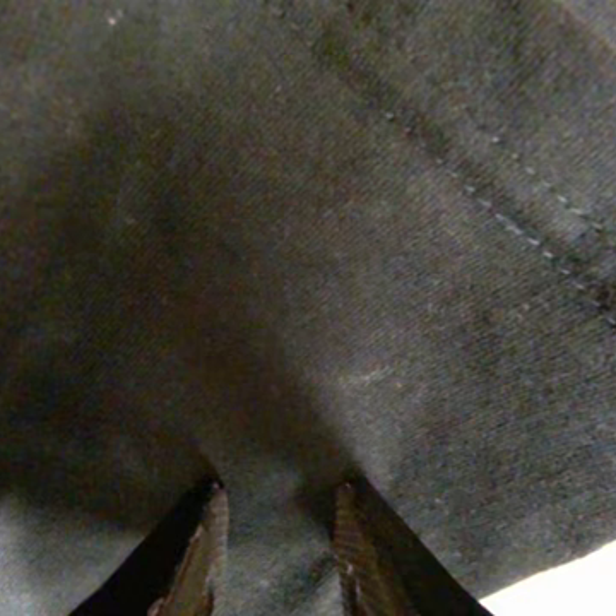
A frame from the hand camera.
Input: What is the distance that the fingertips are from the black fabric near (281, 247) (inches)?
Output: 1.8 in
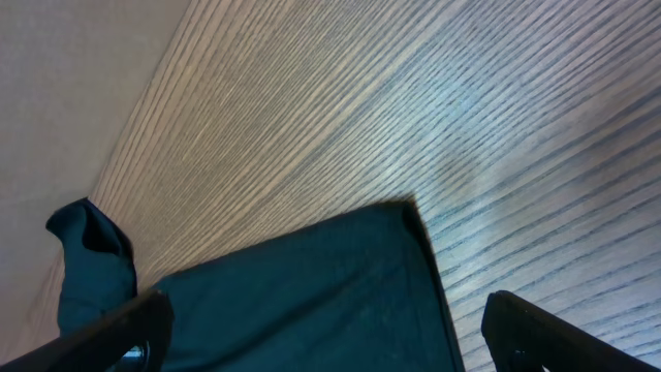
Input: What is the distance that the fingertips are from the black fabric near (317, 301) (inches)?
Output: 7.1 in
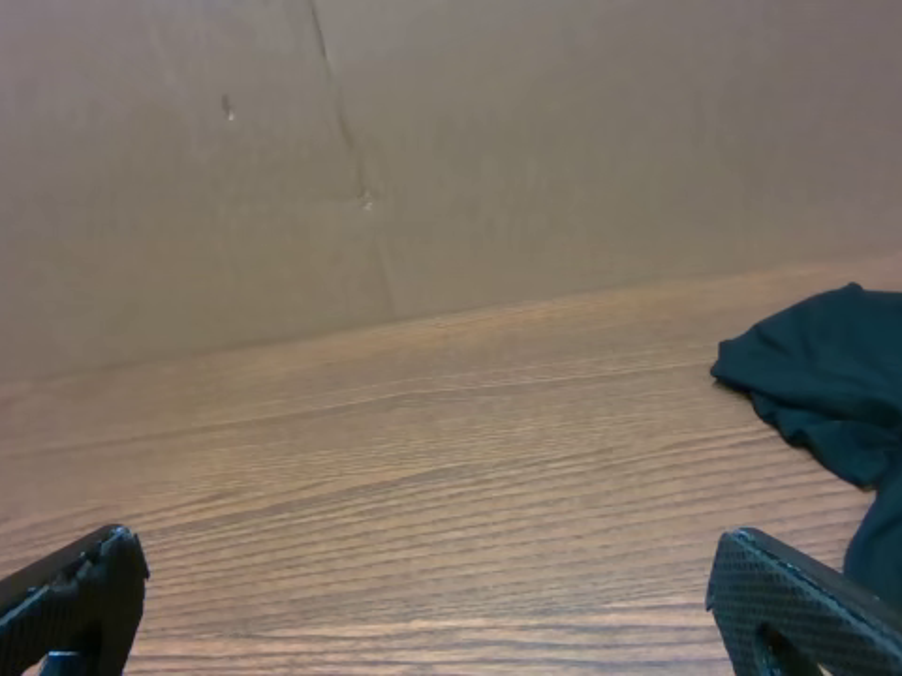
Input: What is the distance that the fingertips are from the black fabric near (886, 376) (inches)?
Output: 15.4 in
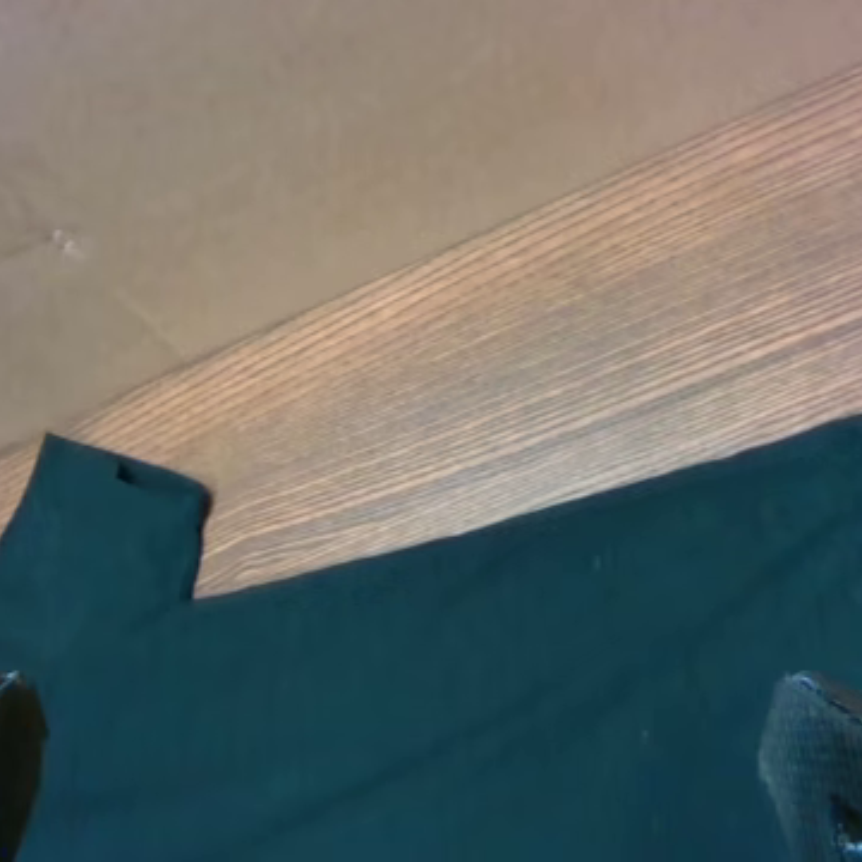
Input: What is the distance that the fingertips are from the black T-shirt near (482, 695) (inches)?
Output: 11.3 in
